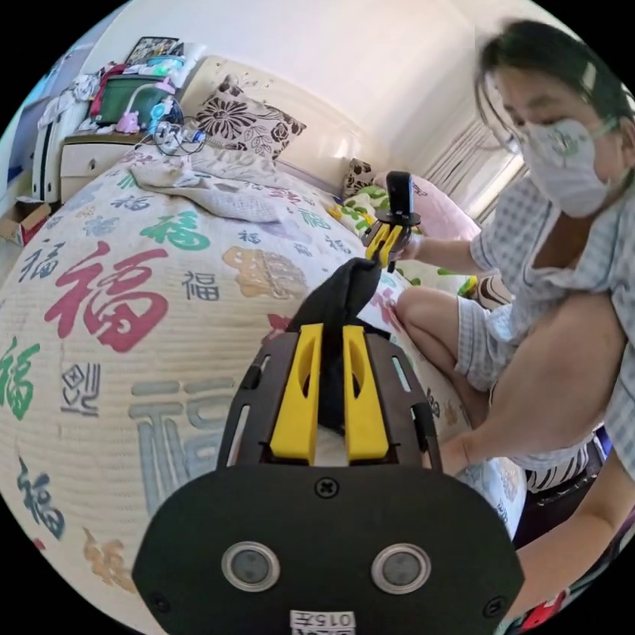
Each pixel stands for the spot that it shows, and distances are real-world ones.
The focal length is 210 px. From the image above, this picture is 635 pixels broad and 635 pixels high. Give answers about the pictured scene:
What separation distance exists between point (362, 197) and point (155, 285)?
1.163 meters

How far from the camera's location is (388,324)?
1.663 ft

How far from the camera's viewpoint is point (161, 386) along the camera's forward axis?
185 millimetres

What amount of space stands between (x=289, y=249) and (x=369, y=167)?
1292 mm

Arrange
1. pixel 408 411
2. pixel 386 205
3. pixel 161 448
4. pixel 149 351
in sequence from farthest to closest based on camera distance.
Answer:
pixel 386 205
pixel 149 351
pixel 161 448
pixel 408 411

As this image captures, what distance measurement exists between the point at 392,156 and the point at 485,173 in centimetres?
81.2

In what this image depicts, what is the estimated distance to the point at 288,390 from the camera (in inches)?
3.19

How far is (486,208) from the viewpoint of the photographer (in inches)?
47.10

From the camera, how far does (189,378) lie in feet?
0.688

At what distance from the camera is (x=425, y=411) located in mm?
69

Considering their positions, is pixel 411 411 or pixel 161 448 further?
pixel 161 448

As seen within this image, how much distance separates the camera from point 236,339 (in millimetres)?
276

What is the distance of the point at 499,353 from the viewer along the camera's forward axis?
1.288ft

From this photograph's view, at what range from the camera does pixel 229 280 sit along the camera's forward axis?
345mm

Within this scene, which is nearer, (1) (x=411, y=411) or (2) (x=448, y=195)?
(1) (x=411, y=411)

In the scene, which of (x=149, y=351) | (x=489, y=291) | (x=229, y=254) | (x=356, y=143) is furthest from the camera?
(x=356, y=143)

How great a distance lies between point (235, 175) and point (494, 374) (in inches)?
43.15

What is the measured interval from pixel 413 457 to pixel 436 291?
0.563m

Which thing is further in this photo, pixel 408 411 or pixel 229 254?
pixel 229 254

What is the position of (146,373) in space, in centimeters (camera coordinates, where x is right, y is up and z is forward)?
(-18.9, -5.9, 18.4)

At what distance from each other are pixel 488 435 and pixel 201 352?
1.607ft

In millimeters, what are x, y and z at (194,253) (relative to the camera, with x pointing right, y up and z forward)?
(-227, 117, 343)

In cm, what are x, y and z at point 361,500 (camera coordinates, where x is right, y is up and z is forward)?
(1.0, -4.6, 4.1)
